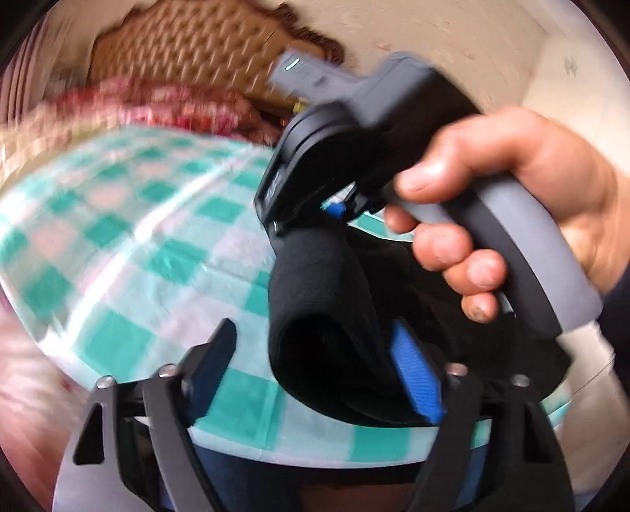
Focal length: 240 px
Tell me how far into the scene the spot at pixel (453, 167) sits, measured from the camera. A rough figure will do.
7 centimetres
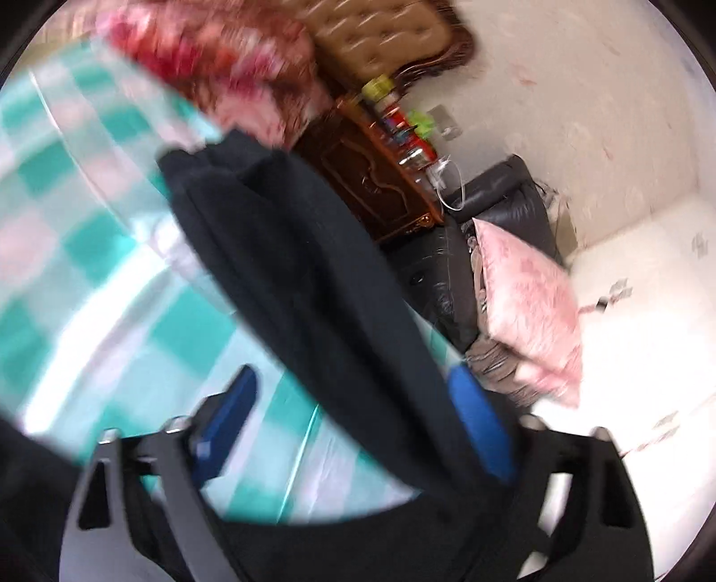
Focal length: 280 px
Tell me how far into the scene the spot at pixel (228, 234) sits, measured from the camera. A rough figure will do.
23 centimetres
